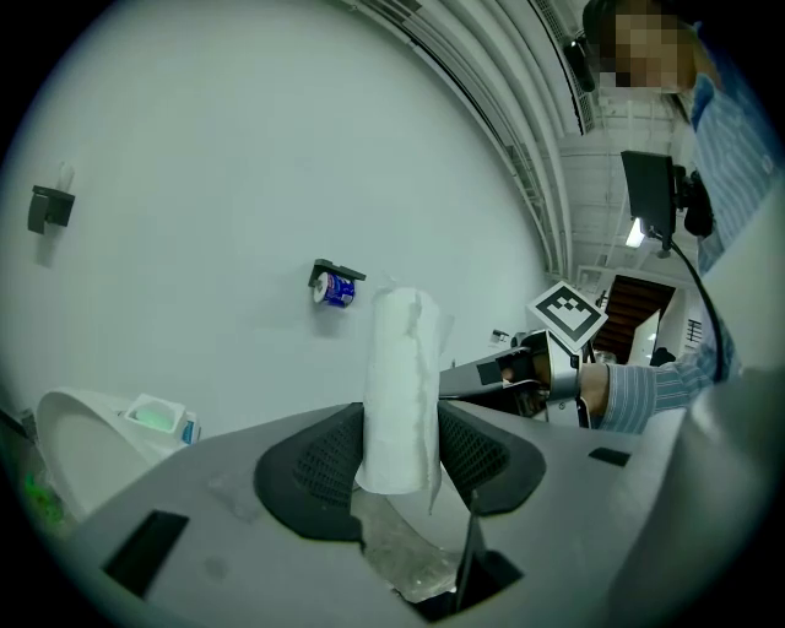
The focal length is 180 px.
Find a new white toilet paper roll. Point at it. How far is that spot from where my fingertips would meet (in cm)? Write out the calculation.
Where the fingertips would meet: at (407, 398), depth ≈ 11.0 cm
New white toilet paper roll: at (399, 390), depth ≈ 9.1 cm
Forward = object depth − fingertip depth = 9.1 − 11.0 = -1.9 cm
Right of the fingertips ≈ -0.6 cm
Down from the fingertips ≈ -1.3 cm
Distance = √(forward² + right² + down²) = √((-1.9)² + (-0.6)² + (-1.3)²) = 2.4 cm
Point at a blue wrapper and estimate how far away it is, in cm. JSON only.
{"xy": [334, 288], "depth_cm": 55.1}
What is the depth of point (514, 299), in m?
1.977
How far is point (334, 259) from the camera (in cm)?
65.2
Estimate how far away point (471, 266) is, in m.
1.224
